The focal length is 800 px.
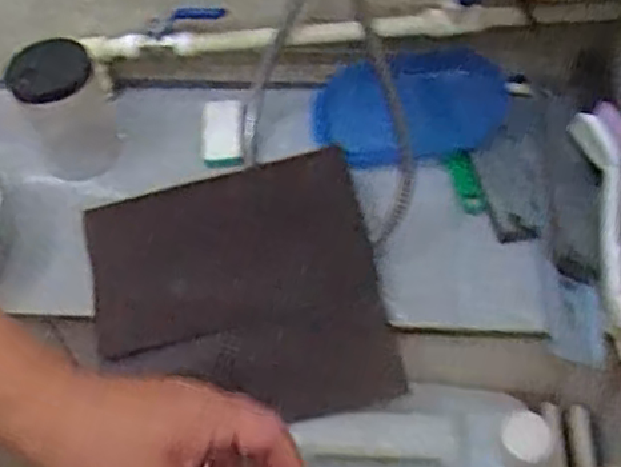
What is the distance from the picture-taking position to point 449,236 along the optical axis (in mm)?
797

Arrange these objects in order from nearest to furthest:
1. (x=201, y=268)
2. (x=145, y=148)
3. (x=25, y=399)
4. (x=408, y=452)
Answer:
(x=25, y=399) < (x=408, y=452) < (x=201, y=268) < (x=145, y=148)

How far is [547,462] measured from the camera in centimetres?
67.0

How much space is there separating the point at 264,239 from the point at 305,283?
0.189 feet

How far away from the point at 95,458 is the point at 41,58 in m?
0.47

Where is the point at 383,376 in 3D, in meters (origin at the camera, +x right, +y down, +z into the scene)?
(0.067, 0.133, 0.744)

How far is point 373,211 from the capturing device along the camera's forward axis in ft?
2.55

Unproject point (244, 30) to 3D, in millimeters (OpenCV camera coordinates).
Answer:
(-67, -208, 819)

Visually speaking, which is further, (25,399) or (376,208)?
(376,208)

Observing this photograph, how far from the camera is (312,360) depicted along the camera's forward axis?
29.71 inches

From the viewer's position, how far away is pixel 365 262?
2.386 ft

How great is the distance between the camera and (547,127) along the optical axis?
0.81 meters

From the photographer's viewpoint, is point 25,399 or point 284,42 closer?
point 25,399

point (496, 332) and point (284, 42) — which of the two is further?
point (284, 42)

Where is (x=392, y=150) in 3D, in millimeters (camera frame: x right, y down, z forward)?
(83, -85, 808)

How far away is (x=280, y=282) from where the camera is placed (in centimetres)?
74.8

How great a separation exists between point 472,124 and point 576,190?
128mm

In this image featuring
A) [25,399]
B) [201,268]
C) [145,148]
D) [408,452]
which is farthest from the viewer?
[145,148]

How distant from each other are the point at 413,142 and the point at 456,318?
0.18 m

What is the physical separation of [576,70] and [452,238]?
0.22 m

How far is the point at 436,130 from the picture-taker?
81.2 centimetres

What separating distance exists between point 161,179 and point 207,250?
0.10 metres

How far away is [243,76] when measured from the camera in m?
0.85
